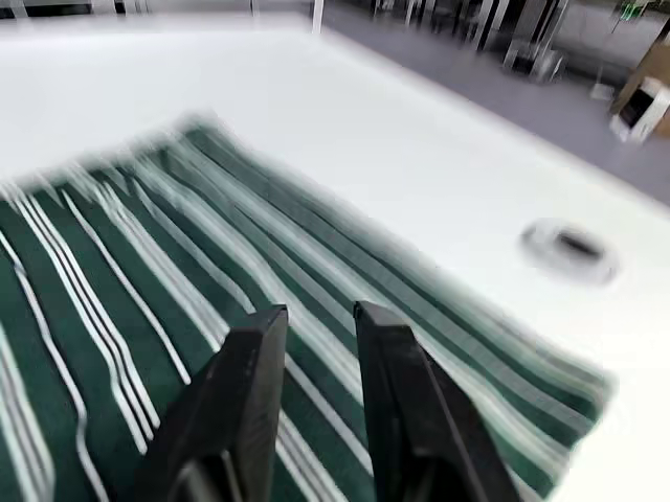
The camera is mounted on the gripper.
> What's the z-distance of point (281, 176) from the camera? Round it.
The depth is 27 centimetres.
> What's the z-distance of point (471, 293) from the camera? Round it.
The depth is 20 centimetres.
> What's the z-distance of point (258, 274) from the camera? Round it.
The depth is 19 centimetres.
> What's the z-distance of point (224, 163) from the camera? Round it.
The depth is 27 centimetres.
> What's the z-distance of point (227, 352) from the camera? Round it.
The depth is 7 centimetres.
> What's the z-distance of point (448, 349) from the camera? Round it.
The depth is 18 centimetres.
